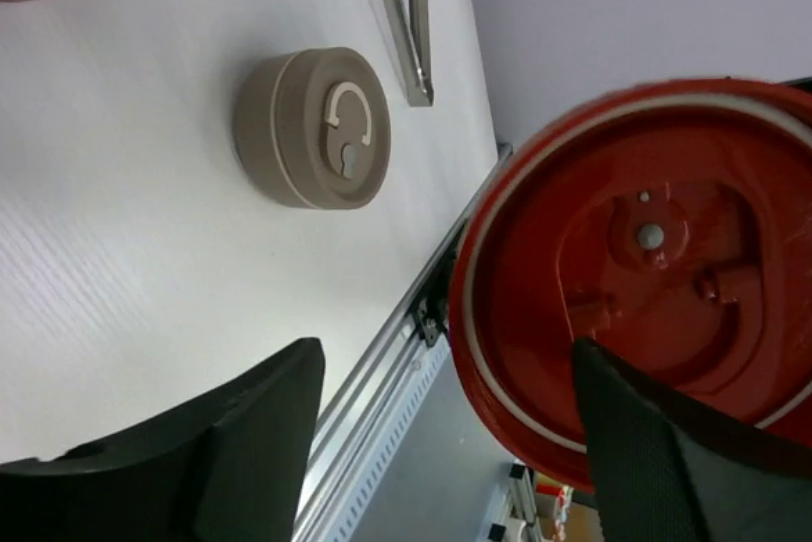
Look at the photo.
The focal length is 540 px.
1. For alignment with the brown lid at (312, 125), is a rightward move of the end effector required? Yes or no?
no
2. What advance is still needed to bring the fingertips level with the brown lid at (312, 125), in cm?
The brown lid at (312, 125) is 22.8 centimetres ahead.
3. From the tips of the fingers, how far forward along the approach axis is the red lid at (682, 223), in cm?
2.5 centimetres.
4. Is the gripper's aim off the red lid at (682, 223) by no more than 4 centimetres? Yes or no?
no
